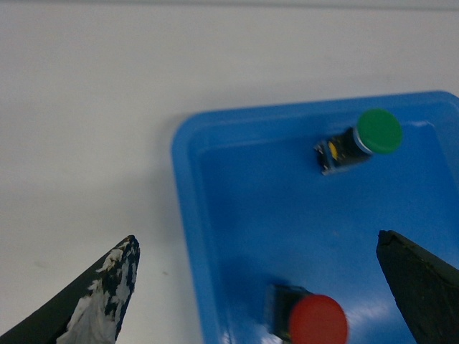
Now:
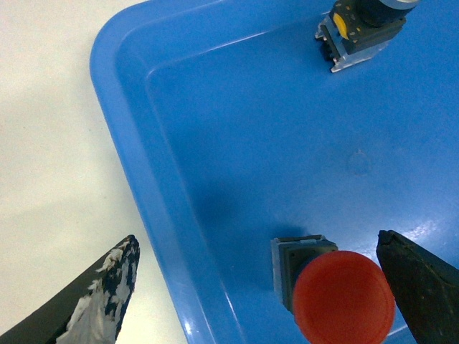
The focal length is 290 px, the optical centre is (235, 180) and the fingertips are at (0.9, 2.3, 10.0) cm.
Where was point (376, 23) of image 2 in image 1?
[354, 154]
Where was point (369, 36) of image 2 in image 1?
[349, 160]
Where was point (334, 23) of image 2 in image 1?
[329, 146]
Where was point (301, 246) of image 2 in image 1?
[291, 291]
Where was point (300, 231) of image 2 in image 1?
[288, 282]
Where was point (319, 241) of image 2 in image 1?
[303, 290]
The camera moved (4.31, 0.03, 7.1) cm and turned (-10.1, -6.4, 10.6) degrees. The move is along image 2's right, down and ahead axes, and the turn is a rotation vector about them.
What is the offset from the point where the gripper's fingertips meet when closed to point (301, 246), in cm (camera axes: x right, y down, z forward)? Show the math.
Same point in image 1: (291, 291)
Lens distortion: small
Corrected for the turn = (291, 291) rotated by (10.1, 6.4, -10.6) degrees = (337, 224)
Shift in x = 337 - 301 = 36 px
Pixels from centre = 337 - 235 = 102 px
Depth = (focal length * move right - pixels from centre * move ahead) / shift = (290 * 4.31 - 102 * 7.1) / 36 = (1249.9 - 724.2) / 36 = 525.7 / 36 = 14.6 cm
Right of the camera = (x - centre x) * depth / focal length = (301 - 235) * 14.6 / 290 = 3.3 cm
Down from the camera = (y - centre y) * depth / focal length = (246 - 180) * 14.6 / 290 = 3.3 cm
From the fingertips = (right, down, depth) - fingertips = (3.3, 3.3, 14.6) - (0.9, 2.3, 10.0) = (2.4, 1.0, 4.6) cm
Between the fingers? no
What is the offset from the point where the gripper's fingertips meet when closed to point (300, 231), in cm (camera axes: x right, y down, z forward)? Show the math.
Same point in image 1: (288, 282)
Lens distortion: small
Corrected for the turn = (288, 282) rotated by (10.1, 6.4, -10.6) degrees = (332, 216)
Shift in x = 332 - 300 = 32 px
Pixels from centre = 332 - 235 = 97 px
Depth = (focal length * move right - pixels from centre * move ahead) / shift = (290 * 4.31 - 97 * 7.1) / 32 = (1249.9 - 688.7) / 32 = 561.2 / 32 = 17.5 cm
Right of the camera = (x - centre x) * depth / focal length = (300 - 235) * 17.5 / 290 = 3.9 cm
Down from the camera = (y - centre y) * depth / focal length = (231 - 180) * 17.5 / 290 = 3.1 cm
From the fingertips = (right, down, depth) - fingertips = (3.9, 3.1, 17.5) - (0.9, 2.3, 10.0) = (3.0, 0.8, 7.5) cm
Between the fingers? no
